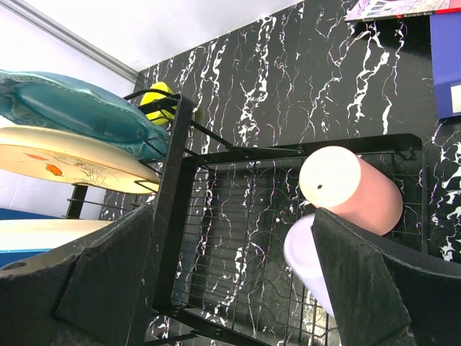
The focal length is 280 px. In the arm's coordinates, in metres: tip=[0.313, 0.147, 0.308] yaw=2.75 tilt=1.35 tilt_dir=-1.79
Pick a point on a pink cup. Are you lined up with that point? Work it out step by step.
Pink cup: pixel (338, 182)
Spot straight below the gripper: (373, 263)
Error right in the image ≈ 0.020 m (measured in the arm's xy plane; from this camera angle, the point appears left of the landing spot)
Error up in the image ≈ 0.057 m
Image right, in the arm's axes = (cos(yaw), sin(yaw)) = (cos(2.75), sin(2.75)) = (-0.924, 0.382)
Image up, in the arm's axes = (-sin(yaw), cos(yaw)) = (-0.382, -0.924)
Move = error right · image right + error up · image up = 0.020 · (-0.924, 0.382) + 0.057 · (-0.382, -0.924) = (-0.040, -0.045) m
Target = tip + move = (0.313, 0.147) + (-0.040, -0.045) = (0.273, 0.102) m
Distance to move = √((-0.040)² + (-0.045)²) = 0.060 m
Lined up (within 0.02 m)? 0.060 ≥ 0.02, so no
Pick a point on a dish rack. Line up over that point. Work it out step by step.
Dish rack: pixel (227, 205)
Spot straight below the gripper: (373, 263)
Error right in the image ≈ -0.233 m
Error up in the image ≈ 0.124 m
Image right, in the arm's axes = (cos(yaw), sin(yaw)) = (cos(2.75), sin(2.75)) = (-0.924, 0.382)
Image up, in the arm's axes = (-sin(yaw), cos(yaw)) = (-0.382, -0.924)
Move = error right · image right + error up · image up = -0.233 · (-0.924, 0.382) + 0.124 · (-0.382, -0.924) = (0.168, -0.204) m
Target = tip + move = (0.313, 0.147) + (0.168, -0.204) = (0.481, -0.057) m
Distance to move = √(0.168² + (-0.204)²) = 0.264 m
Lined up before the move (within 0.02 m)? 0.264 ≥ 0.02, so no
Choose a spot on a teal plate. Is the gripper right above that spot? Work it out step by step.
Teal plate: pixel (48, 100)
Spot straight below the gripper: (373, 263)
Error right in the image ≈ -0.190 m
Error up in the image ≈ 0.140 m
Image right, in the arm's axes = (cos(yaw), sin(yaw)) = (cos(2.75), sin(2.75)) = (-0.924, 0.382)
Image up, in the arm's axes = (-sin(yaw), cos(yaw)) = (-0.382, -0.924)
Move = error right · image right + error up · image up = -0.190 · (-0.924, 0.382) + 0.140 · (-0.382, -0.924) = (0.122, -0.202) m
Target = tip + move = (0.313, 0.147) + (0.122, -0.202) = (0.435, -0.055) m
Distance to move = √(0.122² + (-0.202)²) = 0.236 m
Lined up (within 0.02 m)? 0.236 ≥ 0.02, so no
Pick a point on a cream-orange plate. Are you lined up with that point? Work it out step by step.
Cream-orange plate: pixel (73, 167)
Spot straight below the gripper: (373, 263)
Error right in the image ≈ -0.251 m
Error up in the image ≈ 0.107 m
Image right, in the arm's axes = (cos(yaw), sin(yaw)) = (cos(2.75), sin(2.75)) = (-0.924, 0.382)
Image up, in the arm's axes = (-sin(yaw), cos(yaw)) = (-0.382, -0.924)
Move = error right · image right + error up · image up = -0.251 · (-0.924, 0.382) + 0.107 · (-0.382, -0.924) = (0.191, -0.195) m
Target = tip + move = (0.313, 0.147) + (0.191, -0.195) = (0.504, -0.048) m
Distance to move = √(0.191² + (-0.195)²) = 0.273 m
Lined up (within 0.02 m)? 0.273 ≥ 0.02, so no
